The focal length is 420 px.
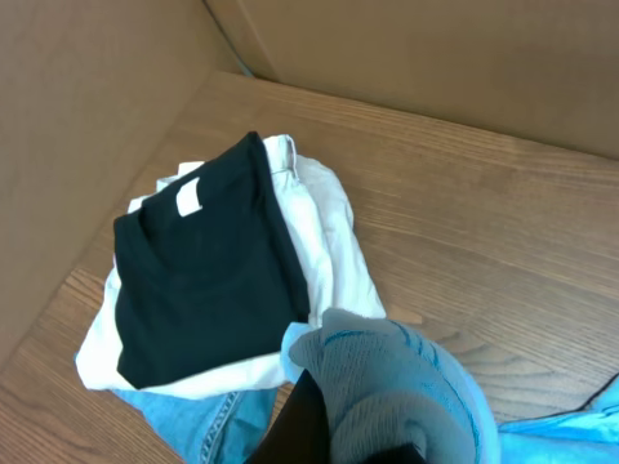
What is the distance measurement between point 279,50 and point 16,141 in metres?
0.347

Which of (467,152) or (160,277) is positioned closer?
(160,277)

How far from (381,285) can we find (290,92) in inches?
13.47

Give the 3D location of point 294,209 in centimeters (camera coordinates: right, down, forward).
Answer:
(-1.4, -2.3, 42.4)

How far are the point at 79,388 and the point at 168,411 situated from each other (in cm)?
15.6

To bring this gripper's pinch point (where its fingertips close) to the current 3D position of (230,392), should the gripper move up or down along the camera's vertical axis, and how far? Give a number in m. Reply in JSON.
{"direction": "down", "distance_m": 0.132}

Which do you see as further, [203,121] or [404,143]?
[203,121]

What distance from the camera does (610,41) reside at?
1.122 ft

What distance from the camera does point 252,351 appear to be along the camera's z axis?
38.4 cm

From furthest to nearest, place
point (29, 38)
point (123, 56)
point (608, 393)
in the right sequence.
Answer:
point (123, 56), point (29, 38), point (608, 393)

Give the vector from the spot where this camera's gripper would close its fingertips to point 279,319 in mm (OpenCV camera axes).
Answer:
(-32, 42, 274)

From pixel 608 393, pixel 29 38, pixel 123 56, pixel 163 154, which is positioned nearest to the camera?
pixel 608 393

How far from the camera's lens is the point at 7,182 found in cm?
50.3

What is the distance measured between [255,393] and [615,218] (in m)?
0.428

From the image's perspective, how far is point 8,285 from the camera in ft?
1.781

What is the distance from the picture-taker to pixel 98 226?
2.052 feet

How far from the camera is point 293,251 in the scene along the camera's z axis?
39.7 cm

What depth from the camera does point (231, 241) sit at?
40.2cm

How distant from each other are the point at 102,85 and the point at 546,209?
568 mm

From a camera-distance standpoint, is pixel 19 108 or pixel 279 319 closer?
pixel 279 319

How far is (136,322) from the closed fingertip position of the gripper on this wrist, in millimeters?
355

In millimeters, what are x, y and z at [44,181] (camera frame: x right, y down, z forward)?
(-326, -63, 539)

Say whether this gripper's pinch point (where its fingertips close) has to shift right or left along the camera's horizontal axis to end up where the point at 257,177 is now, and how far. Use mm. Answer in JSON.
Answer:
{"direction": "left", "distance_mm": 56}

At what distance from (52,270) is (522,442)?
1.957ft

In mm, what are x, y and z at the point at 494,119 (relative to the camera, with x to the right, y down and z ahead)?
(228, -139, 499)

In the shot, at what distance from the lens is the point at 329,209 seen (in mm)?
457

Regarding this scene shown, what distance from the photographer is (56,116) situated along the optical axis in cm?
52.6
